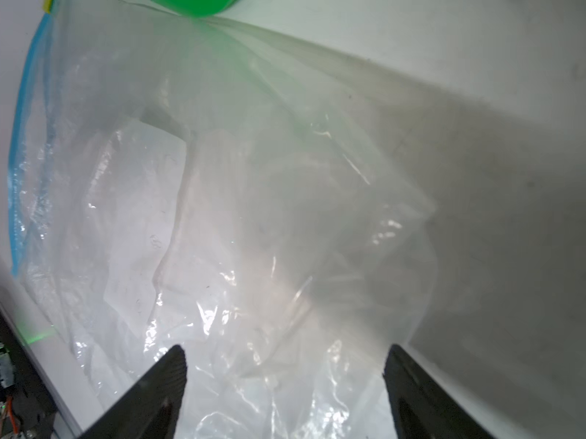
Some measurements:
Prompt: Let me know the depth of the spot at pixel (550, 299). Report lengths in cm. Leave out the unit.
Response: 9.1

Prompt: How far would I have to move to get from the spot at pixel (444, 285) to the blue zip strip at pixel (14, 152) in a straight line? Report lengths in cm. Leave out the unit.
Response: 41.1

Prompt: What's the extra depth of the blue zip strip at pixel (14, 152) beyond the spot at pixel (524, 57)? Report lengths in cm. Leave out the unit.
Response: 17.2

